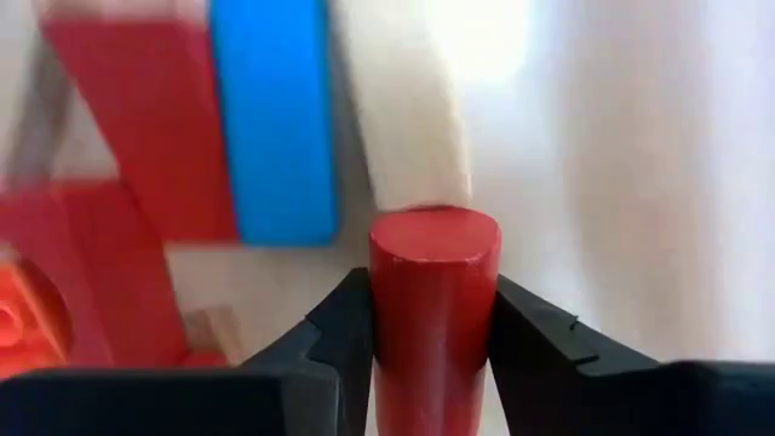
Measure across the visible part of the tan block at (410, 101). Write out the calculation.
Real size ≈ 2.4 cm
Edges: (358, 113), (453, 93)
Apparent size = √((453 − 358)² + (113 − 93)²) = 97 px
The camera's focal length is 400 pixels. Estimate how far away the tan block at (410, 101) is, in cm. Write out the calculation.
Depth = focal length × real size / apparent size = 400 × 2.4 / 97 = 9.9 cm
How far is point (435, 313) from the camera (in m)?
0.08
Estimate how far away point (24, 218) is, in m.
0.09
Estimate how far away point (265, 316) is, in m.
0.12
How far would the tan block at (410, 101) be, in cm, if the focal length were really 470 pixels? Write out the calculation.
Depth = focal length × real size / apparent size = 470 × 2.4 / 97 = 11.6 cm
